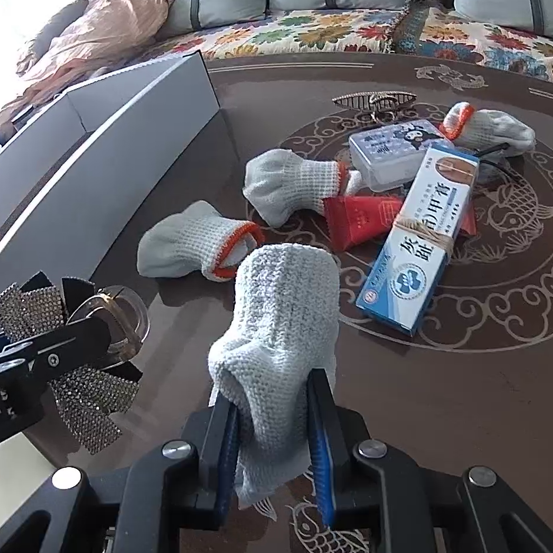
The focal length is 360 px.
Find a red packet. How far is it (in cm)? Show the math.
Location: (355, 220)
Edges: (362, 195), (367, 240)
Size in pixels = √((367 - 362)² + (240 - 195)²) = 45 px
True size ≈ 3.5 cm
Depth = focal length · true size / size in pixels = 360 · 3.5 / 45 = 28.0 cm
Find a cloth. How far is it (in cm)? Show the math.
Location: (283, 182)
Edges: (244, 196), (347, 169)
Size in pixels = √((347 - 244)² + (196 - 169)²) = 106 px
True size ≈ 8.9 cm
Depth = focal length · true size / size in pixels = 360 · 8.9 / 106 = 30.2 cm
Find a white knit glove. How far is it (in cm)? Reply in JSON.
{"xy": [283, 331], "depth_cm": 10.7}
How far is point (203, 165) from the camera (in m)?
0.410
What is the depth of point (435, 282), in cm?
21.8
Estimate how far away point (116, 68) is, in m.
1.123
